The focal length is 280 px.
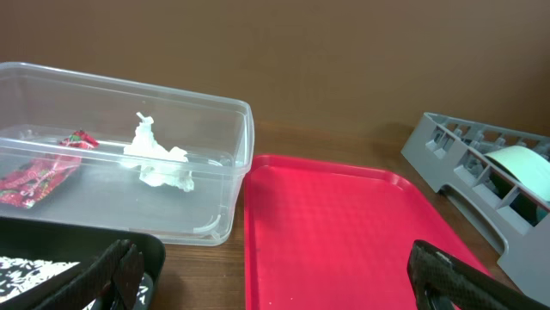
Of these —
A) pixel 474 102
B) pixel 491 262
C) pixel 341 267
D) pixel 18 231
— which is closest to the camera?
pixel 18 231

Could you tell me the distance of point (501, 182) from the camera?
1.330 ft

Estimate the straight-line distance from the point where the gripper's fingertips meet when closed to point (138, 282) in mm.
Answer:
47

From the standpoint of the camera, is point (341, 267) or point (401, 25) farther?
point (401, 25)

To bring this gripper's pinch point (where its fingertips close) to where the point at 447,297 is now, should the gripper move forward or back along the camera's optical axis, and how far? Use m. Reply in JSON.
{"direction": "back", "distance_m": 0.021}

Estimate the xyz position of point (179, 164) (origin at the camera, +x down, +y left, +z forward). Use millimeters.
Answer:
(7, 85, 244)

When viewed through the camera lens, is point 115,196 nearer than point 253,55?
Yes

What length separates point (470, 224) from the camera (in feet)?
1.468

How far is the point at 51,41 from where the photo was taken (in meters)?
0.494

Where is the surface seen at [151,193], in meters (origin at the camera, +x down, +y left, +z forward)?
(0.047, 0.156, 0.349)

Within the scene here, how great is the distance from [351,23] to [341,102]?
160mm

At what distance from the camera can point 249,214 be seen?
350 mm

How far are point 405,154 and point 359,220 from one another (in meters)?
0.296

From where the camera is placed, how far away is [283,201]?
392 millimetres

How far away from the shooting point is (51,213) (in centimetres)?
29.0

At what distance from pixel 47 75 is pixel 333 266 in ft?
1.405

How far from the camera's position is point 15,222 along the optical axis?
230 mm

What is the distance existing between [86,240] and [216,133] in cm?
22.7

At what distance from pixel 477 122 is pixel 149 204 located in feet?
2.241

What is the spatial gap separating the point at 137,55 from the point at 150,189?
303 mm

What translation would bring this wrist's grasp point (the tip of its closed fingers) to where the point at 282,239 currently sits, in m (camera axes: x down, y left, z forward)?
(0.066, -0.009, 0.236)

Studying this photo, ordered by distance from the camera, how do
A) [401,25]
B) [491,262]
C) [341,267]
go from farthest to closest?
[401,25] → [491,262] → [341,267]

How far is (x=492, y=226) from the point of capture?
0.398 meters

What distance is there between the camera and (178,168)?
0.808 ft

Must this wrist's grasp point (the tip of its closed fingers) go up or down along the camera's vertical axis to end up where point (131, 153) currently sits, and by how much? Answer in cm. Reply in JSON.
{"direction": "up", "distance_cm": 3.6}

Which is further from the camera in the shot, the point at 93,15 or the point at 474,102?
the point at 474,102

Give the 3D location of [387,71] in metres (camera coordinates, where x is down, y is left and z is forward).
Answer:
(-0.178, -0.237, 0.590)
